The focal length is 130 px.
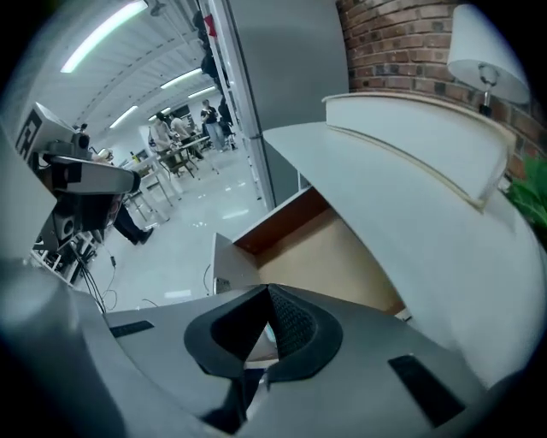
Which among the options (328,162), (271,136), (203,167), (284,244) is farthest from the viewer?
(203,167)

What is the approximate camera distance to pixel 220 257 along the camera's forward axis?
27.5cm

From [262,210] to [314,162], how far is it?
1.13 m

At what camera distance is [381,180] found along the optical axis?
0.06 meters

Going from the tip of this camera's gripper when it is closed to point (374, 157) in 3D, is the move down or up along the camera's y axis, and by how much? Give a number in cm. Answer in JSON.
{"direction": "up", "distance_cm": 10.1}

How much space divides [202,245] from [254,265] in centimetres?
90.2

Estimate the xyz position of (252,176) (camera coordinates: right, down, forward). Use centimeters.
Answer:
(-18.4, -40.7, 117.9)

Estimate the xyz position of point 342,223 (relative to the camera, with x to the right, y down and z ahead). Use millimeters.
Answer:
(173, 10, 296)

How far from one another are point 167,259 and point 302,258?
51.87 inches

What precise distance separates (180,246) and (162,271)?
0.950 feet

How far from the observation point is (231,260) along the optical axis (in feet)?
0.99

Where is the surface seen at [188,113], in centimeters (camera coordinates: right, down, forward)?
(-252.2, -321.4, 283.8)

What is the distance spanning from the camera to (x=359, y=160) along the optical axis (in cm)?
8.1

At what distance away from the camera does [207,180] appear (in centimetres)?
206.4

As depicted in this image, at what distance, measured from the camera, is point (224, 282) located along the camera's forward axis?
23.7cm

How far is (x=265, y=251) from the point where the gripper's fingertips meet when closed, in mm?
291

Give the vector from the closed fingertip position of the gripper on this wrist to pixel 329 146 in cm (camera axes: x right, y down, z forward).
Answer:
(6.4, -12.5, 0.5)

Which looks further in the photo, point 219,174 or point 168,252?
point 219,174

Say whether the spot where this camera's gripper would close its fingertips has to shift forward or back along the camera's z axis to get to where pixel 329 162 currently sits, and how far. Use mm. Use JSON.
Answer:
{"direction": "back", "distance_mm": 19}

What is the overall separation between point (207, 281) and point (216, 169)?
2.14 meters

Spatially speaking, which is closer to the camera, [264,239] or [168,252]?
[264,239]

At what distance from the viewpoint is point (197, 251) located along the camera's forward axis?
3.357ft

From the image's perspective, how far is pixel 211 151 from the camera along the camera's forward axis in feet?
10.73

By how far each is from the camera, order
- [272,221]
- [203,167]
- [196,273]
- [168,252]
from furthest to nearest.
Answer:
[203,167]
[168,252]
[196,273]
[272,221]

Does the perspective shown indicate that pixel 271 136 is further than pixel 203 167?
No

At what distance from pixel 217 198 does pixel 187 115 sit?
368.7 cm

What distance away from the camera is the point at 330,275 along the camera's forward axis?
251mm
